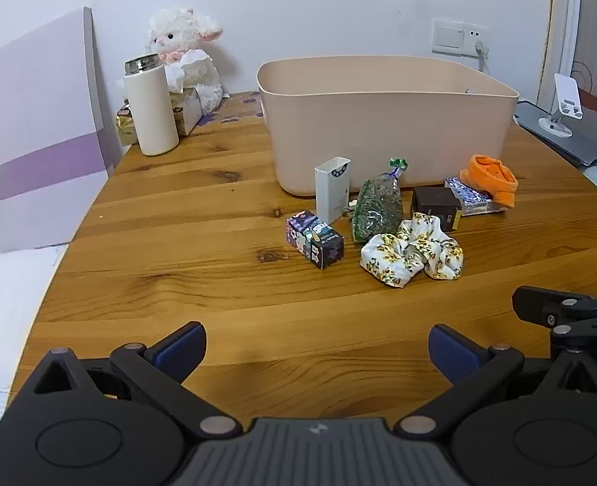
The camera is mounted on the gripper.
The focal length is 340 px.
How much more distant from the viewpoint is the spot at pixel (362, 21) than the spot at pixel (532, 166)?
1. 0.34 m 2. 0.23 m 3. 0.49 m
2
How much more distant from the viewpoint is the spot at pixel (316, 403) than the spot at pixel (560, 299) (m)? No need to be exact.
0.07 m
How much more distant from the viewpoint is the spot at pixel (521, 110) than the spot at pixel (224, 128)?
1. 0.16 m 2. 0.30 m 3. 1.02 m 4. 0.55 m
1
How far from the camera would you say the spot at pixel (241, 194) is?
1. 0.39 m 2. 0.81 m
1
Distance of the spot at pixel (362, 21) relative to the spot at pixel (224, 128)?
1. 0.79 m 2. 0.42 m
2
